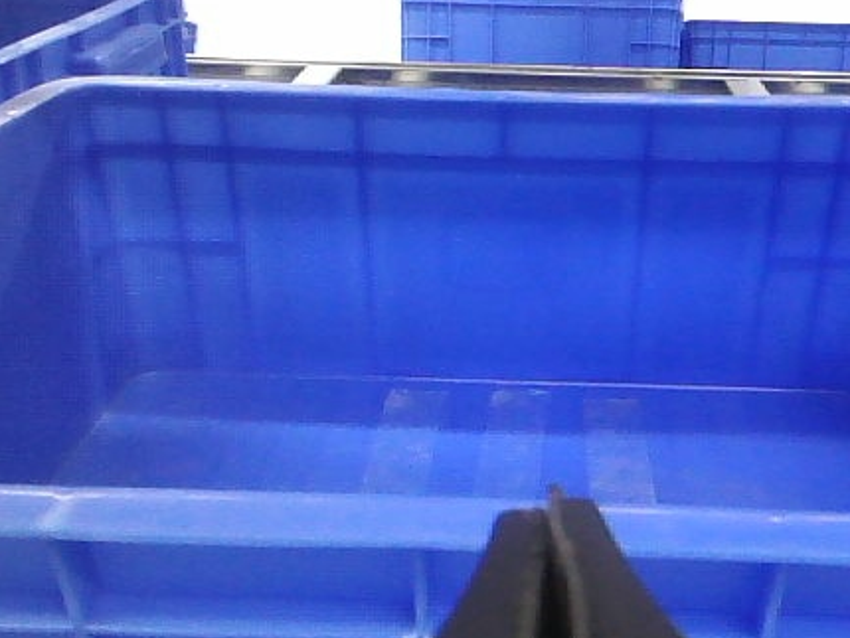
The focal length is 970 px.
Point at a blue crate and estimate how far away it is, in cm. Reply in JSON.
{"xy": [524, 24], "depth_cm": 131.7}
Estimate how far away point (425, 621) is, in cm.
19.5
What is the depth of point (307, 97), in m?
0.46
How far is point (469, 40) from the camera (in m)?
1.34
